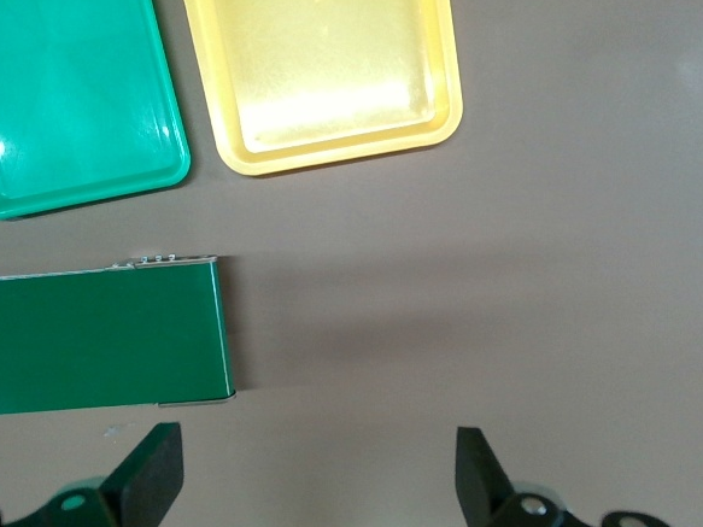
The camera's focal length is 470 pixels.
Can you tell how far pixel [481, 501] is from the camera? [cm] 12
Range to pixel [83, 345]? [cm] 49
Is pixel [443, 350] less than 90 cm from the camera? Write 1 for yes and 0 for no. 1
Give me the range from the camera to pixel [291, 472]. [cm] 59
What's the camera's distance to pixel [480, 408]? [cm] 58
